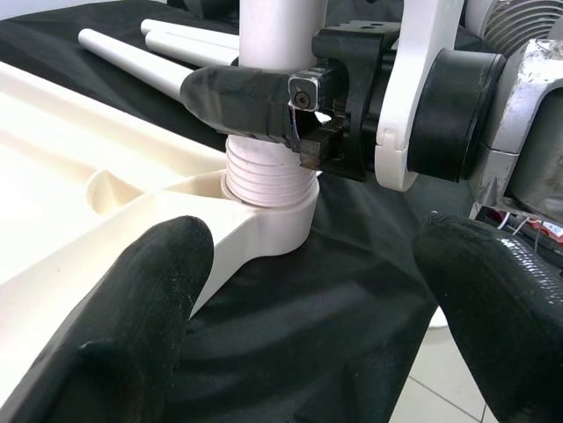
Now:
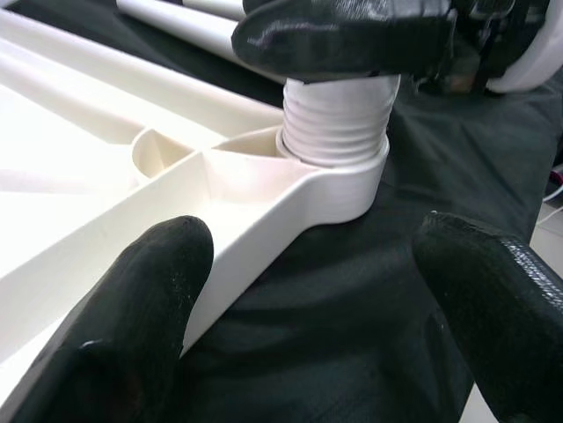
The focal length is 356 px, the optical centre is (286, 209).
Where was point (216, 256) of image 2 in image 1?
hidden
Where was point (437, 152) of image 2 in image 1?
[368, 206]
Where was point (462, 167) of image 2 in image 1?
[388, 220]
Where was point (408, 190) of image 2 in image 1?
[339, 241]
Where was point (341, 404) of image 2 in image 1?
out of view
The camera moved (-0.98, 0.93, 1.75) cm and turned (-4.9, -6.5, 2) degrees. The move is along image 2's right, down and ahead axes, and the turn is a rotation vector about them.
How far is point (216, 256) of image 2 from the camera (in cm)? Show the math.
Same point in image 1: hidden, so can't triangulate
Depth ≈ 11.4 cm
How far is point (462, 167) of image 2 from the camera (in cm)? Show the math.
Same point in image 1: (388, 220)
Lens distortion: small
Corrected for the turn = (388, 220) rotated by (4.9, 6.5, -2) degrees = (433, 185)
Shift in x = 433 - 462 = -29 px
Pixels from centre = 433 - 286 = 147 px
Depth = (focal length · move right - pixels from centre · move ahead) / shift = (356 · (-0.98) - 147 · 1.75) / (-29) = (-348.88 - 257.25) / (-29) = -606.13 / (-29) = 20.9 cm
